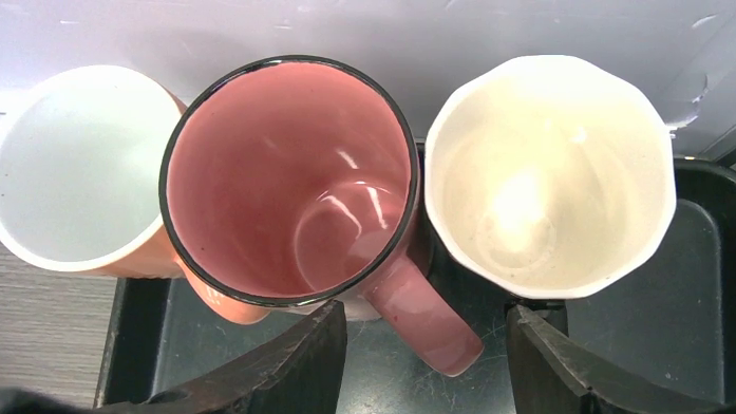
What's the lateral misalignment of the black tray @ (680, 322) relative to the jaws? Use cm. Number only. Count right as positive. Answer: 13.7
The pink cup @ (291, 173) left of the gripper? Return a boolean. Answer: True
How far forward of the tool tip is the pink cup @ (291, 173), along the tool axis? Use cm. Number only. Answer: 8.6
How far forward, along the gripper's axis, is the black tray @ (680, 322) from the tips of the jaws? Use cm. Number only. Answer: 4.9
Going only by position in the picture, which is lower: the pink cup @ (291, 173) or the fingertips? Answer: The fingertips
